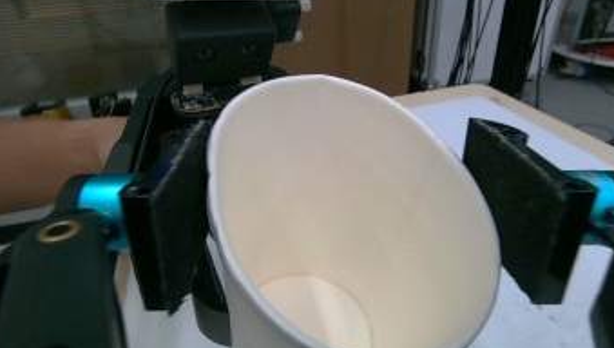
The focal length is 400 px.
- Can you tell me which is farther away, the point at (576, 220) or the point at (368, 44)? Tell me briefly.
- The point at (368, 44) is more distant.
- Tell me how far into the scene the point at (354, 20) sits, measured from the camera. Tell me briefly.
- Approximately 1739 millimetres.
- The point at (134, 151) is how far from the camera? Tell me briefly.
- About 154 millimetres.
